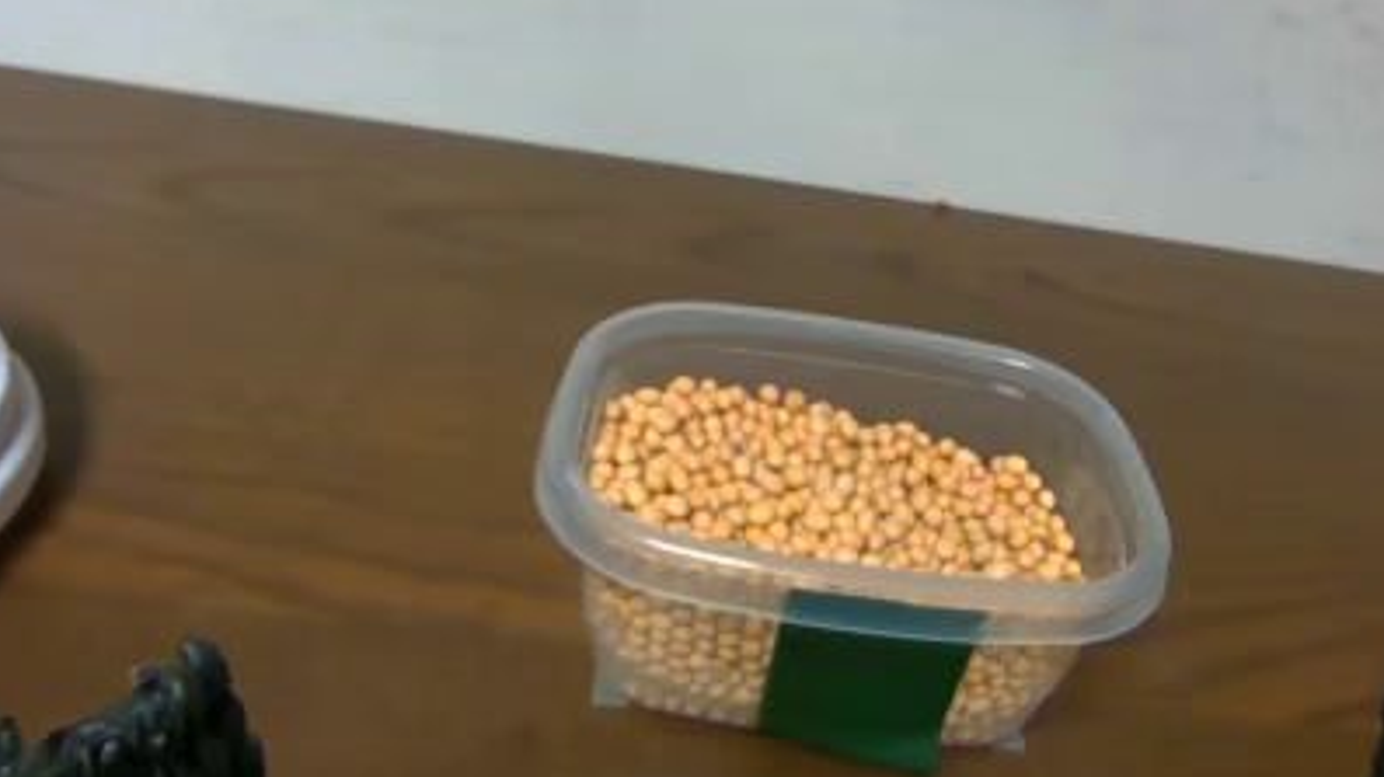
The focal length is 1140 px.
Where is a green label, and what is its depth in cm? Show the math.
Position in the image: (859, 691)
Edges: (776, 654), (953, 695)
Size in the image = sqrt((953 - 776)**2 + (695 - 654)**2) = 182 px
True size ~ 4.5 cm
Depth = focal length * true size / size in the image = 1140 * 4.5 / 182 = 28.2 cm
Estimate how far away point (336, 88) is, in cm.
58.7
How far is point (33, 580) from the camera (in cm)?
30.5
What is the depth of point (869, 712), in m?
0.282
